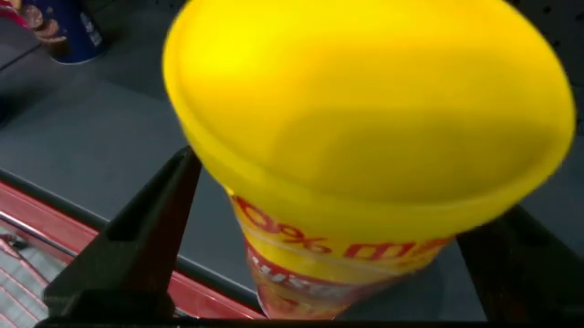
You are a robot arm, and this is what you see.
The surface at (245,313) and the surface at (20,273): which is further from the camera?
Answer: Probably the surface at (20,273).
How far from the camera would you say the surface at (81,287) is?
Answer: It's 6.6 centimeters away.
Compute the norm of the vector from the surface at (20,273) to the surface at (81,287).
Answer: It comes to 134.5 centimeters.
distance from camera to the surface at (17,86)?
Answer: Somewhere near 33.5 centimeters.
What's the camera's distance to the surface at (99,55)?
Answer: Close to 36.9 centimeters.
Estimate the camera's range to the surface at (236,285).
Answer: It's about 22.5 centimeters away.
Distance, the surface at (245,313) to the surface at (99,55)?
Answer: They're about 35.3 centimeters apart.
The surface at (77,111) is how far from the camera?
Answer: Estimated at 32.2 centimeters.
